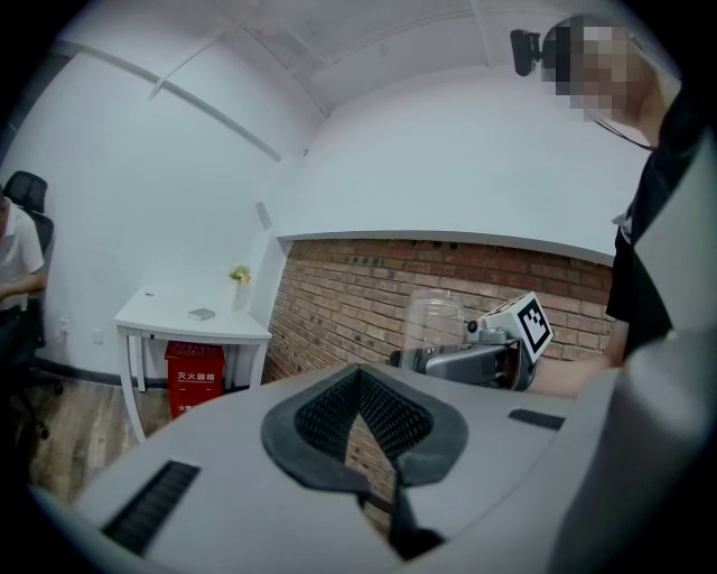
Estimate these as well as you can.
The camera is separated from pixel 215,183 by 91.4 cm.
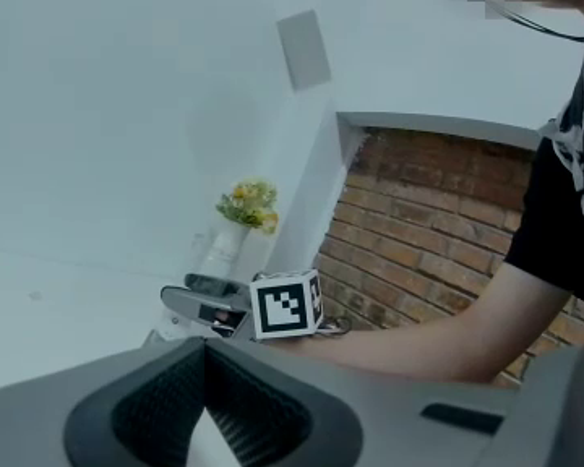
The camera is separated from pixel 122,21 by 33.8 cm.
